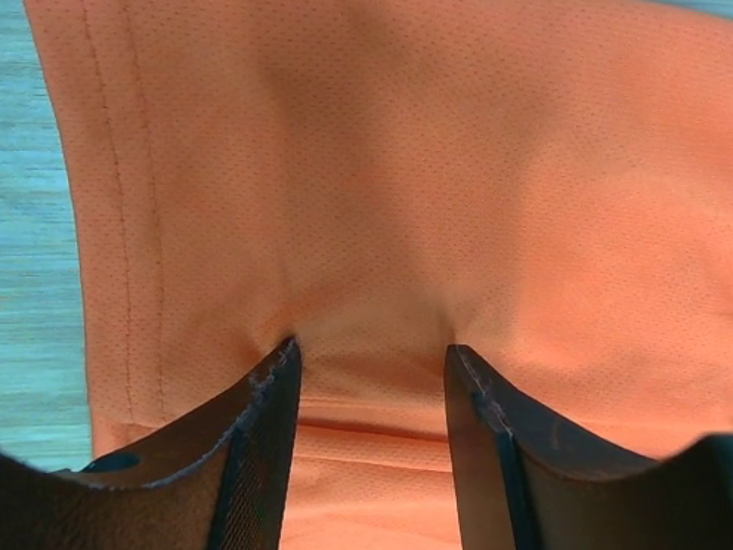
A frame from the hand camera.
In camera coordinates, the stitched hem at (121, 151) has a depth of 12.4 centimeters.
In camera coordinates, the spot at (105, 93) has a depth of 11.9 centimeters.
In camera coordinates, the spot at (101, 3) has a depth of 11.0 centimeters.
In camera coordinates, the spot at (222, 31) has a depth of 11.3 centimeters.
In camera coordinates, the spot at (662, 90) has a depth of 12.2 centimeters.
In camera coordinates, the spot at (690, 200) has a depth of 13.3 centimeters.
